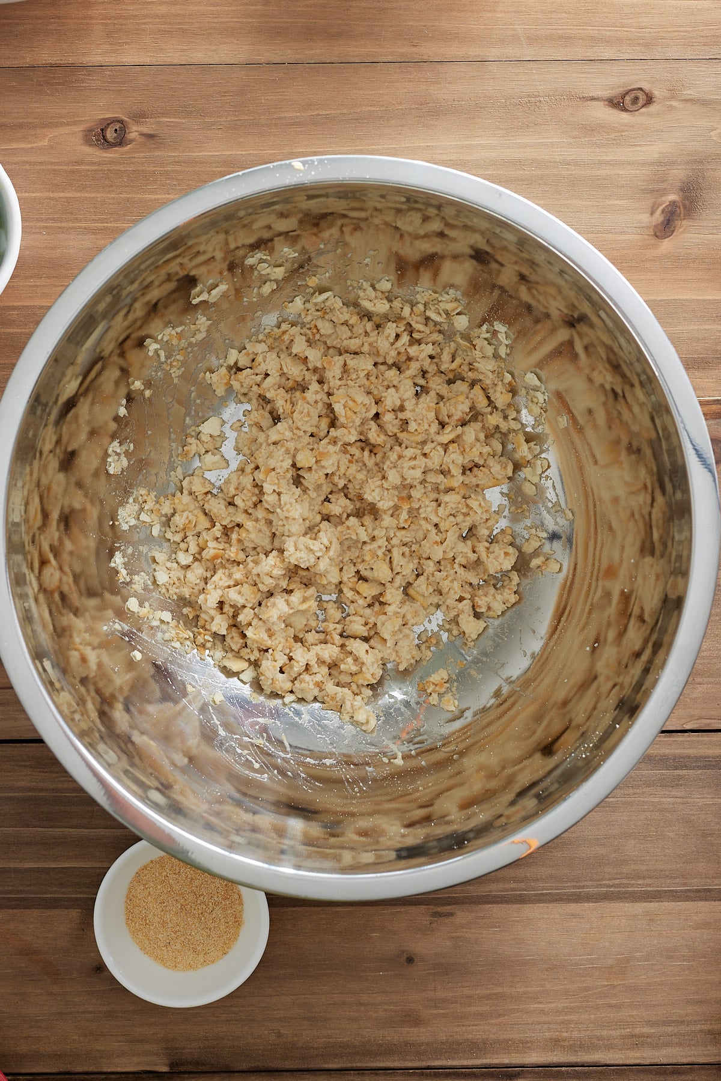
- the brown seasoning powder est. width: 5.5 centimeters
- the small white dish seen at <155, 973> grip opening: 7.5 centimeters
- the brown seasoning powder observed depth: 42.7 centimeters
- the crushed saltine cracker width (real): 20.4 centimeters
